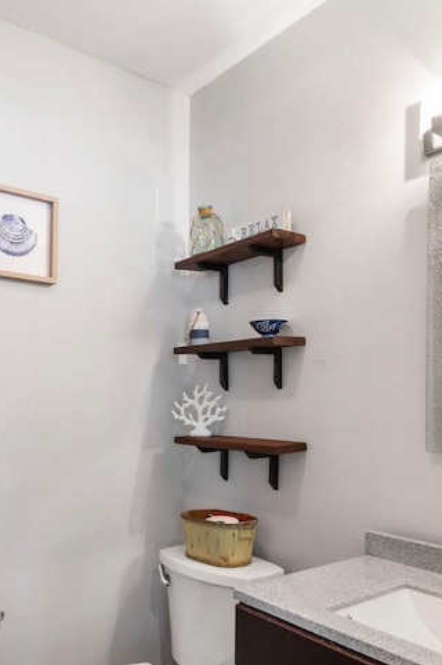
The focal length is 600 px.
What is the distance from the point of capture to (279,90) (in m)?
2.01

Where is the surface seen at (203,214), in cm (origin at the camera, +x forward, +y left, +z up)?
(210, 7, 39)

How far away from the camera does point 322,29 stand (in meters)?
1.89

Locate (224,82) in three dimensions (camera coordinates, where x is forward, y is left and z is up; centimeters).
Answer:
(224, 0, 86)

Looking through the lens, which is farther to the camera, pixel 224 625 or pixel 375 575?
pixel 224 625

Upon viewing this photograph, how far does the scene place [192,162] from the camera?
235cm

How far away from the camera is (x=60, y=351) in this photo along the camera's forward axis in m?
1.93

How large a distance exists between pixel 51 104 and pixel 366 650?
5.97 feet

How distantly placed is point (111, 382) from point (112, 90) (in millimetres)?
1008

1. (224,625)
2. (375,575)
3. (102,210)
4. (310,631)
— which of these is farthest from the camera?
(102,210)

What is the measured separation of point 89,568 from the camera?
1916 millimetres

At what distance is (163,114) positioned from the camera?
2315 millimetres

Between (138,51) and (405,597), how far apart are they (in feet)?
6.09

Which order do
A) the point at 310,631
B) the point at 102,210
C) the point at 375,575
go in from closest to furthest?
the point at 310,631 < the point at 375,575 < the point at 102,210

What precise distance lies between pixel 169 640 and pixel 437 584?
121cm

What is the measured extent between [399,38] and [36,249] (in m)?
1.17

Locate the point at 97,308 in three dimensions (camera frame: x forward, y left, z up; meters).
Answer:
(2.04, 0.43, 0.07)

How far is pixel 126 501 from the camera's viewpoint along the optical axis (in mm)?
2030

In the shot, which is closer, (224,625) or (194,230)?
(224,625)

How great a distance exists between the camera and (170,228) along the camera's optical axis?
2280mm

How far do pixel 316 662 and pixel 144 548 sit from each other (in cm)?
117

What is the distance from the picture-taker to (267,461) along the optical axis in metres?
1.89
